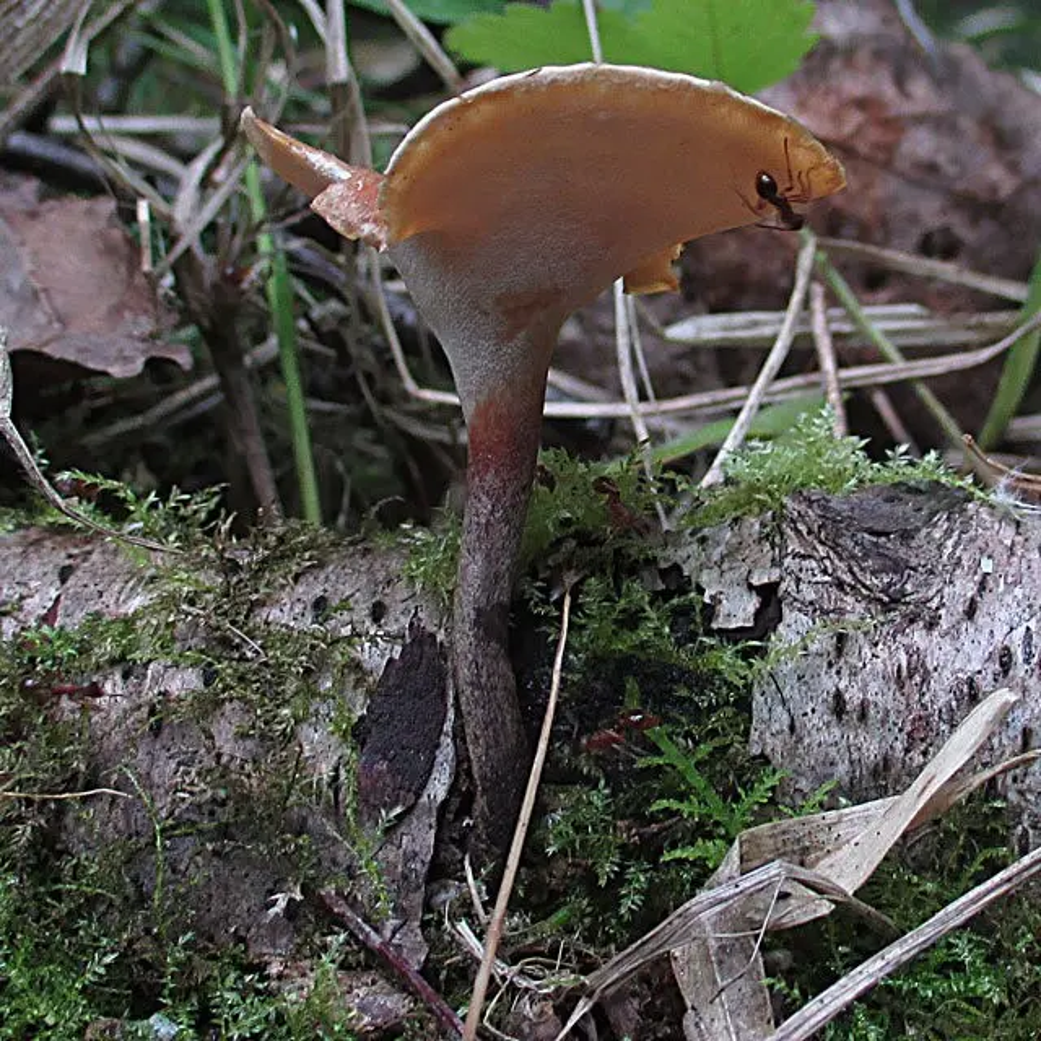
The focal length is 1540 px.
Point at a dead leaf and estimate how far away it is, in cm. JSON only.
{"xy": [791, 890], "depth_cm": 12.2}
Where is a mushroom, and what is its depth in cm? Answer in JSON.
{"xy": [529, 267], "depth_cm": 12.8}
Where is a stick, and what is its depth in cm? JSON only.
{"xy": [518, 835], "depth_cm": 12.8}
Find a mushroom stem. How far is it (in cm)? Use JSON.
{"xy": [492, 609], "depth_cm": 13.3}
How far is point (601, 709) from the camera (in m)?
0.134
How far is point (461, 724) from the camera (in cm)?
13.3
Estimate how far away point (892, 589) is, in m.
0.132
